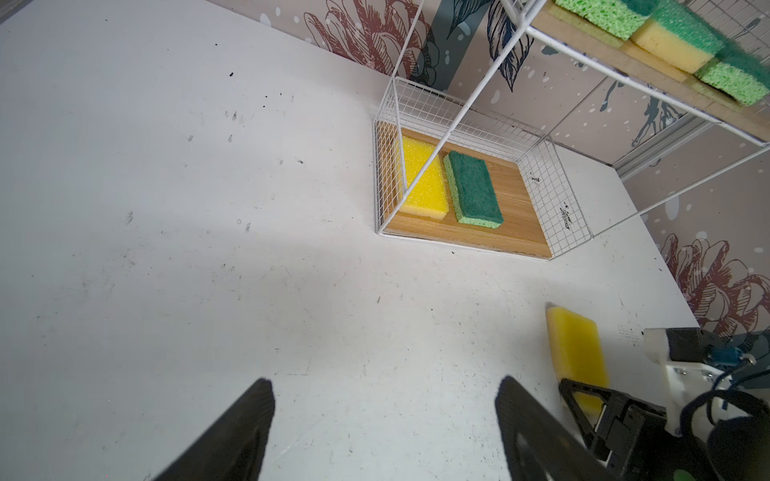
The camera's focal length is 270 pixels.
is the green sponge located at [474, 199] more right than the gripper fingers
yes
is the yellow sponge located at [573, 333] more right than the gripper fingers
yes
Is the green sponge located at [474, 199] still farther away than 20cm along the line the tool tip is pointing?
yes
